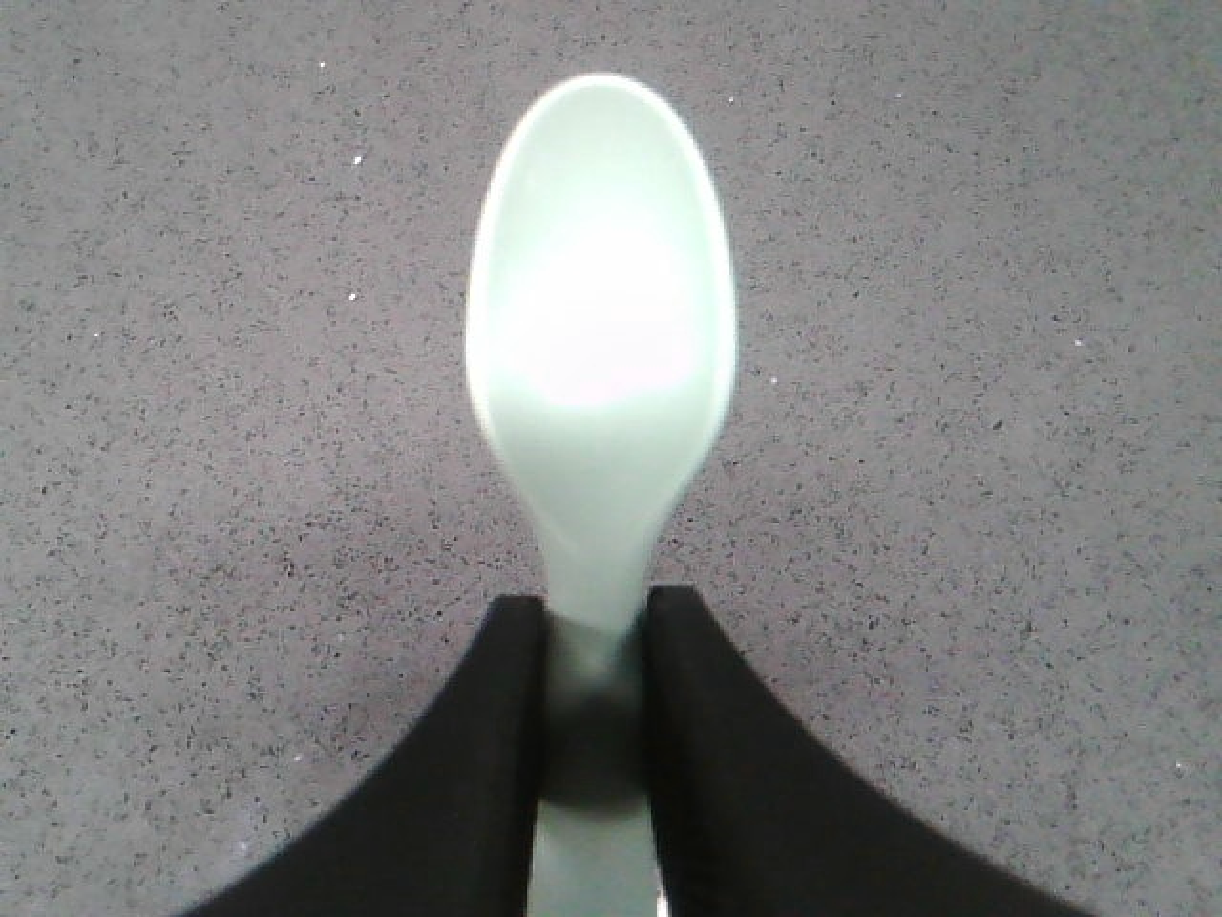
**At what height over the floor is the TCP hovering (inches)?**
10.8 inches

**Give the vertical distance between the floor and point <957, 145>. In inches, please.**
0.0 inches

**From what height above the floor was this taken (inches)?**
15.6 inches

